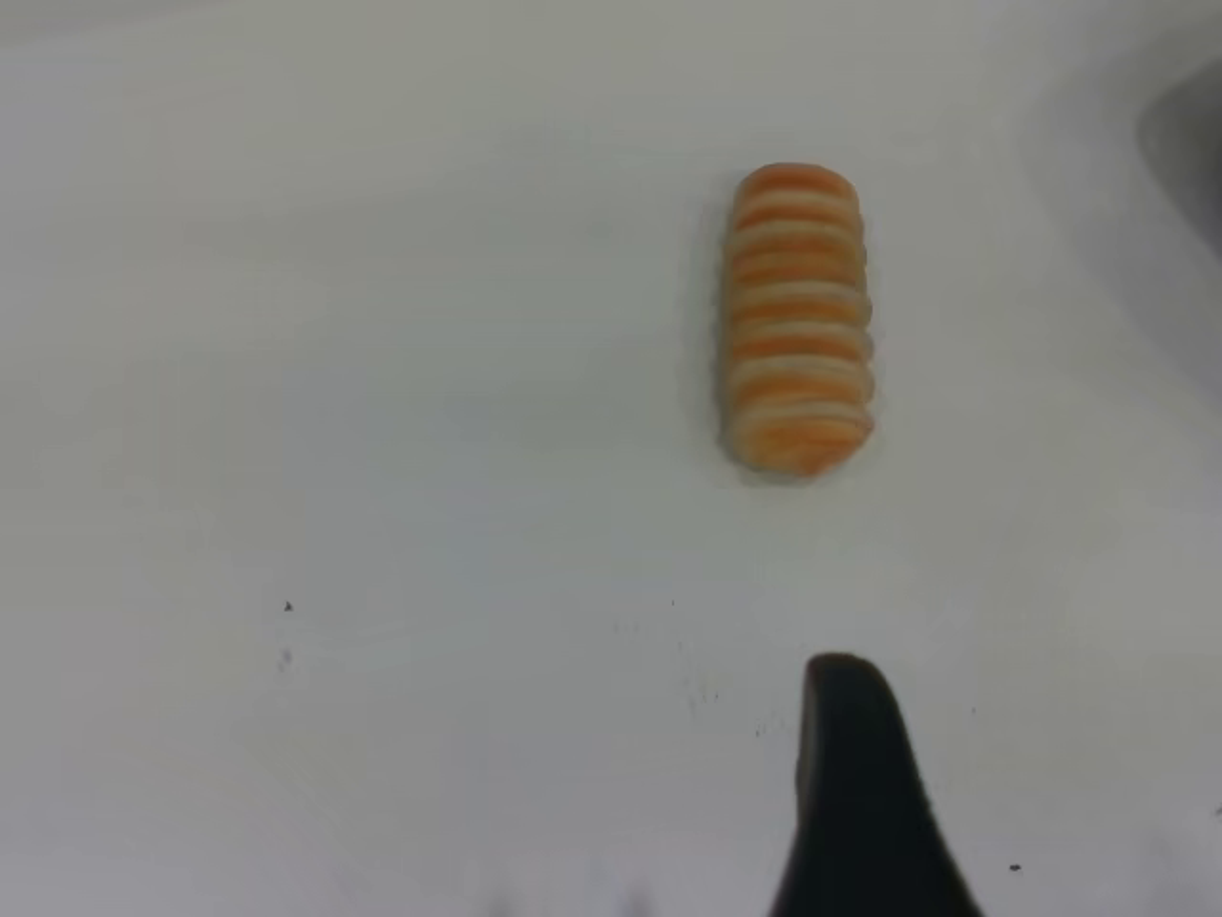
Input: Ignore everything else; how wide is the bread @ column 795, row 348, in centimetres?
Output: 6.2 centimetres
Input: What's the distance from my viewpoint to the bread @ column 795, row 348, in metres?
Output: 0.485 metres
